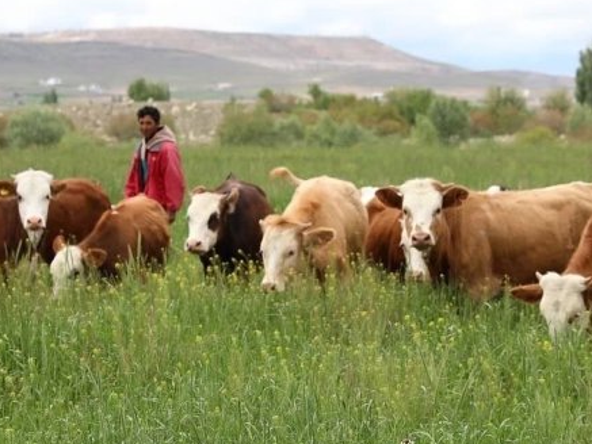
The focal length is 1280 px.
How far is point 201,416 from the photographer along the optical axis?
6962 mm

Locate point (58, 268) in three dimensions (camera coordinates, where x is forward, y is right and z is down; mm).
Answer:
(11520, -2140, 422)

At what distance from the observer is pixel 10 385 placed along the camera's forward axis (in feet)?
26.1

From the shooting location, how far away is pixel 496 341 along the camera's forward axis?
29.7 ft

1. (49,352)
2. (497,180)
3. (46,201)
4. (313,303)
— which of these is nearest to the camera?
(49,352)

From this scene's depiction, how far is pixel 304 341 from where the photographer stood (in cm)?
889

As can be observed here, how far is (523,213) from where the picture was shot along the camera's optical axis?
1212cm

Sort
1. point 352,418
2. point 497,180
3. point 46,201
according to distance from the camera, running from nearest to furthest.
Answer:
point 352,418
point 46,201
point 497,180

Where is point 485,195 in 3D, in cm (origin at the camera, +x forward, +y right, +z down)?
(1229, 180, -25)

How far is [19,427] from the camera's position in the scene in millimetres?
7011

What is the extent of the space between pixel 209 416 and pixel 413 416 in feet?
3.80

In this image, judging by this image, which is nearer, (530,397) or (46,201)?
(530,397)

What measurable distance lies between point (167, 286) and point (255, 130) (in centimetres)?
5500

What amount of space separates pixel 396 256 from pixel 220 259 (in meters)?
1.75

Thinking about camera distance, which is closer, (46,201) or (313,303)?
(313,303)

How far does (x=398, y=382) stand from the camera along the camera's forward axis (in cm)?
749

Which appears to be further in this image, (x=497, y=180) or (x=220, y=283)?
(x=497, y=180)

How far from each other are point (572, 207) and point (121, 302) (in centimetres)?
507

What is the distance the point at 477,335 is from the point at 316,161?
2500 centimetres

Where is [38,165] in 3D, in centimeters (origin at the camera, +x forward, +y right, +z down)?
(2910, -587, -128)

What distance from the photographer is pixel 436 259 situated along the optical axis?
457 inches

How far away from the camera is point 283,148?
44.2 m

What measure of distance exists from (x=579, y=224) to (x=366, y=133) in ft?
188
